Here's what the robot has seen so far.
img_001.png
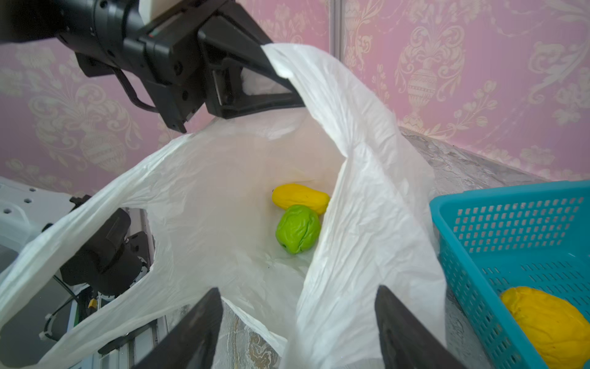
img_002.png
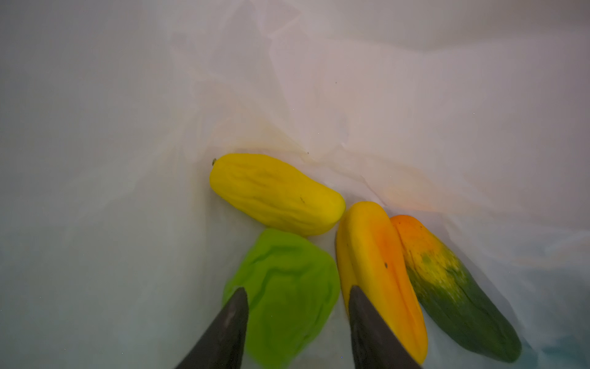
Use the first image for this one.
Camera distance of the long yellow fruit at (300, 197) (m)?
0.410 m

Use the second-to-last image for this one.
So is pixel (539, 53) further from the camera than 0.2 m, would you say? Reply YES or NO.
YES

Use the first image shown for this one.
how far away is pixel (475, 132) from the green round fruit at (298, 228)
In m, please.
0.520 m

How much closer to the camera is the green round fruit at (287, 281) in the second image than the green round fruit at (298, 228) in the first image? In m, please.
0.208 m

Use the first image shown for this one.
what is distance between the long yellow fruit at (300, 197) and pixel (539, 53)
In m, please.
0.517 m

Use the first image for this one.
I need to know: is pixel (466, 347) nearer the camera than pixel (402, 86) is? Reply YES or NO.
YES

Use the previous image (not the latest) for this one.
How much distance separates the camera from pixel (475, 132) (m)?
0.521 m

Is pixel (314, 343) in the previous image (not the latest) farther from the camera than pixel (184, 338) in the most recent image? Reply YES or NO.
NO

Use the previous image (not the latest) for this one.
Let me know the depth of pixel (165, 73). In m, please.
0.126 m

